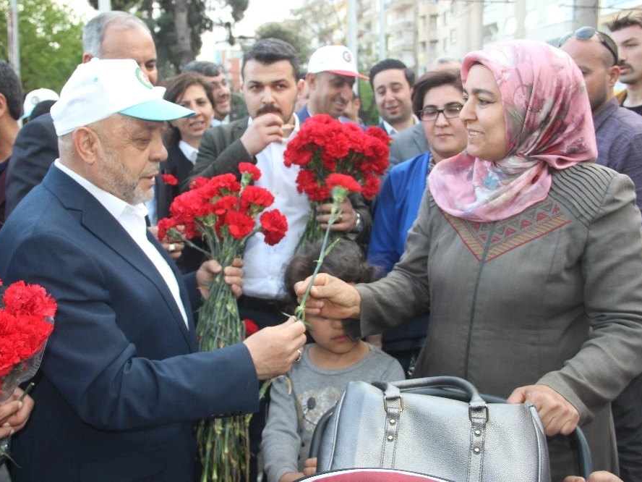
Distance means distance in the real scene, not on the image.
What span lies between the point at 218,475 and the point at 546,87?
1925mm

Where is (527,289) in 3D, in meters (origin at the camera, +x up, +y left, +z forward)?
(-0.16, -0.70, 2.26)

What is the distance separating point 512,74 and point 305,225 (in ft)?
5.19

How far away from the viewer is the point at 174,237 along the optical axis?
2874 mm

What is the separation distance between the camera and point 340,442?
71.3 inches

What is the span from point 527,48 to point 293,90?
177cm

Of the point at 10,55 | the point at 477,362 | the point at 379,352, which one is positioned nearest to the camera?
the point at 477,362

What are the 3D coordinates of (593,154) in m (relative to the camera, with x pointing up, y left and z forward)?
(0.31, -0.98, 2.43)

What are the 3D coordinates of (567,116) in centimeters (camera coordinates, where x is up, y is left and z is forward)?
(44, -87, 238)

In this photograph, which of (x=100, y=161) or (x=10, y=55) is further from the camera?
(x=10, y=55)

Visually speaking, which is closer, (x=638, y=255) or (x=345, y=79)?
(x=638, y=255)

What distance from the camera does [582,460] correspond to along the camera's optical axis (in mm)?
1933

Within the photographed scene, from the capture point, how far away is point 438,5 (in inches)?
2042

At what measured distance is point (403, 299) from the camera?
269 centimetres

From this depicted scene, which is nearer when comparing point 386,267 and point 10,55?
point 386,267

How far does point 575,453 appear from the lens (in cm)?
227

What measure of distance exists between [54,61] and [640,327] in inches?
1183

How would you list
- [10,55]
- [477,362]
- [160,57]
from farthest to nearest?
[160,57], [10,55], [477,362]

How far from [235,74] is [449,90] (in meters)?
60.3

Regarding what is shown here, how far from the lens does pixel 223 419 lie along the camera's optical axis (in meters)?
2.66

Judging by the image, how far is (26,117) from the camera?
6371 mm

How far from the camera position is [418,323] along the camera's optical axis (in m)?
3.44

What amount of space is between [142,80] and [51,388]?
42.9 inches
